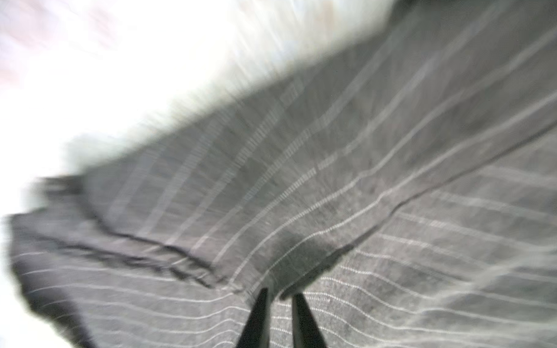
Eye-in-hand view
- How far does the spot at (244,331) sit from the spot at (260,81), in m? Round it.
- The distance is about 0.08 m.
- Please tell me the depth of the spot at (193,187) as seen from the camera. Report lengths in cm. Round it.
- Depth: 10 cm.
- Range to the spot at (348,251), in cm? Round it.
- I'd estimate 10 cm.
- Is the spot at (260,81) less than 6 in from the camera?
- yep
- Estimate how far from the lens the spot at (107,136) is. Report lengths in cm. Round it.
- The depth is 9 cm.
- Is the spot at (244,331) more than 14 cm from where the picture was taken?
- nope
